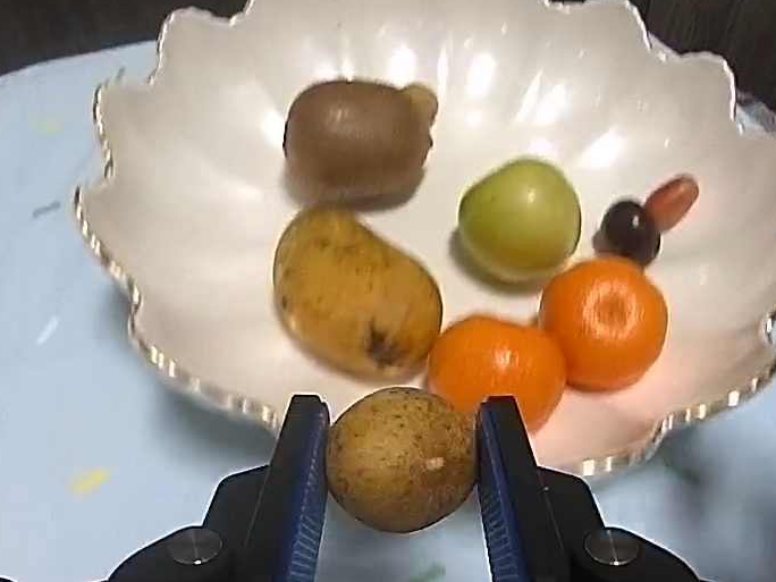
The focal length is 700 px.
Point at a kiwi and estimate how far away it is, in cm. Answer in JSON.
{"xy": [355, 141], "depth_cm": 27.6}
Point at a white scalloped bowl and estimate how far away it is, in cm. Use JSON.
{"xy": [185, 212], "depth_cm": 27.4}
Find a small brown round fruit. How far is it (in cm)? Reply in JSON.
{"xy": [399, 448], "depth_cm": 10.4}
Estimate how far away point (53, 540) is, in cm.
19.7
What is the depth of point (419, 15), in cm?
35.2
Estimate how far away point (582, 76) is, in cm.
34.2
